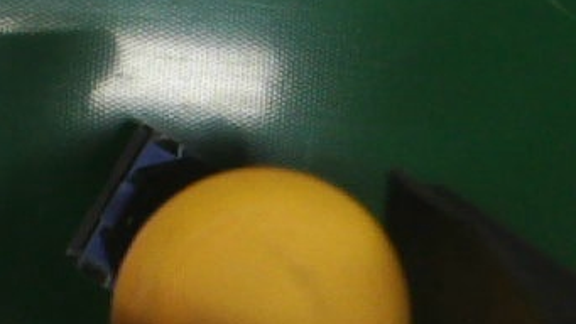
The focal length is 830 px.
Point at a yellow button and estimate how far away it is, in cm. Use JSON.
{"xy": [259, 318], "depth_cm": 11.4}
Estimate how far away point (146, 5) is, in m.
0.177
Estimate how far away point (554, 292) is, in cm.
8.7
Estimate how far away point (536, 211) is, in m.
0.187
